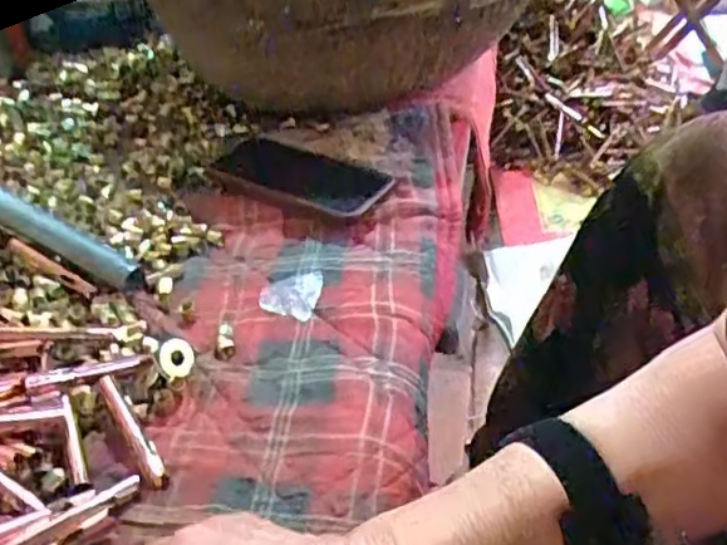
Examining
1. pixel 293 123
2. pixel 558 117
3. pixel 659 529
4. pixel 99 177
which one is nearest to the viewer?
pixel 659 529

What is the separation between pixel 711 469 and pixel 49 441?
1.146 feet

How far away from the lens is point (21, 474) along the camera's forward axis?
41.1cm

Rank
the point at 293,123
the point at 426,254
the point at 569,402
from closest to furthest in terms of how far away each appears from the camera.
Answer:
the point at 569,402 < the point at 426,254 < the point at 293,123

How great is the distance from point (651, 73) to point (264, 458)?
1779 mm

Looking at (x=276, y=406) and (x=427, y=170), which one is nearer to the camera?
(x=276, y=406)

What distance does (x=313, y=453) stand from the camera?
424 mm

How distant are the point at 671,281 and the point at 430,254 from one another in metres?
0.184

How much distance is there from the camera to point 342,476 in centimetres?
41.1

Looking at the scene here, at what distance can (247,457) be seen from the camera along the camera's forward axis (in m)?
0.428

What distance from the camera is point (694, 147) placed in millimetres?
450

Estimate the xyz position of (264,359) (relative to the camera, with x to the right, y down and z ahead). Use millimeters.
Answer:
(-66, 58, 492)

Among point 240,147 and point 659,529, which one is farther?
point 240,147

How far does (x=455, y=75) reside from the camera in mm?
762

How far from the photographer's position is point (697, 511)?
310 mm

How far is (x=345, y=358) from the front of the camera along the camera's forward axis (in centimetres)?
48.9

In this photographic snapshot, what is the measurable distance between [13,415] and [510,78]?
5.163 feet

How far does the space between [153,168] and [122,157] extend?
3.7 cm

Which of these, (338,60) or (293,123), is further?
(293,123)

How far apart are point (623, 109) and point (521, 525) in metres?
1.559

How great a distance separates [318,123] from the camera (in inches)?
28.27

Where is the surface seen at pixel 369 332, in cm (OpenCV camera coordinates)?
(0.4, 4.0, 50.3)

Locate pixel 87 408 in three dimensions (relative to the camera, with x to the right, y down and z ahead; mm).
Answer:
(-170, 84, 455)
